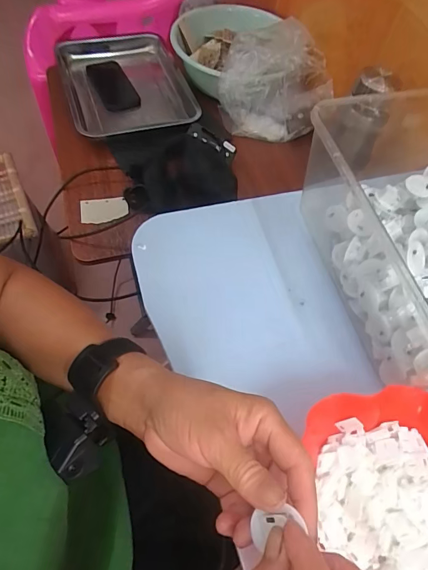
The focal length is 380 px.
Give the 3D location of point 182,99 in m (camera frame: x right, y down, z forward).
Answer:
(-0.072, -0.416, 0.859)

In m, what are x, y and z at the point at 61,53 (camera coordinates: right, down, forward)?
(-0.334, -0.507, 0.838)

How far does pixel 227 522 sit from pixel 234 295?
0.868 feet

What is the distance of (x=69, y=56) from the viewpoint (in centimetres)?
84.8

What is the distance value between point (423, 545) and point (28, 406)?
0.327 meters

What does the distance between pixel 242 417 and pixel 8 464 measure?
0.492 feet

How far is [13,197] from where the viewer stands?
97.4cm

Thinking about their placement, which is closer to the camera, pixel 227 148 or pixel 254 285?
pixel 254 285

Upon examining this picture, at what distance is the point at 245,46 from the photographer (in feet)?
2.446

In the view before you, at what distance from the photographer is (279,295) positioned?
0.448 meters

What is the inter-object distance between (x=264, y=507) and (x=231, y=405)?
6.0 centimetres

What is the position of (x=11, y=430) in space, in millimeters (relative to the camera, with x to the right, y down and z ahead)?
(-127, 92, 241)

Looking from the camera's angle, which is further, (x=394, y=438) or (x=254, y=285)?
(x=254, y=285)

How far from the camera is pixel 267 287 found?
1.487 ft

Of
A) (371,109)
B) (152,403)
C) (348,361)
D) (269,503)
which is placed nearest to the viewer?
(269,503)

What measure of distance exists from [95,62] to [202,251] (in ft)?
2.263

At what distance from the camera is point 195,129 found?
2.409 feet

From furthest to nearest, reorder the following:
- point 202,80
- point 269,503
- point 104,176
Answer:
point 202,80 > point 104,176 > point 269,503

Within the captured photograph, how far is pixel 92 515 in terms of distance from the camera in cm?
34.2

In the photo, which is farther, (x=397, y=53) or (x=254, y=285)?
(x=397, y=53)

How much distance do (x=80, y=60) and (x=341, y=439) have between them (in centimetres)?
94.7

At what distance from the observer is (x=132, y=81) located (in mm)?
886

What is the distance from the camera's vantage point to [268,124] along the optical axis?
82.0 cm
